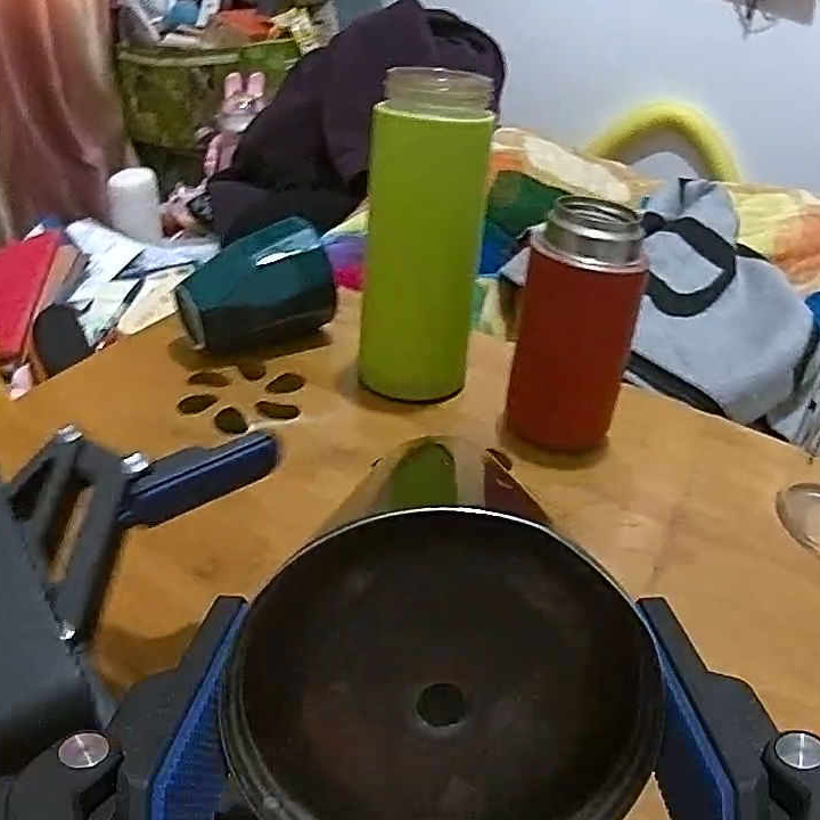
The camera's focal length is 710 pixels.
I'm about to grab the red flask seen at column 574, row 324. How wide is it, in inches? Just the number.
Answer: 2.4
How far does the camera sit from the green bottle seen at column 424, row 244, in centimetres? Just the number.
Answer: 35.5
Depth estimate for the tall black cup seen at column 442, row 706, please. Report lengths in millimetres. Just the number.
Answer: 113
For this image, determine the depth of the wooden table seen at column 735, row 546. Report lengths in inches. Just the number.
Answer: 12.9
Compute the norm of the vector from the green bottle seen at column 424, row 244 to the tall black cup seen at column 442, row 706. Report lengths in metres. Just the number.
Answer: 0.282
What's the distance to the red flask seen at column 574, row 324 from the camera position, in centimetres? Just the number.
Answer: 33.5
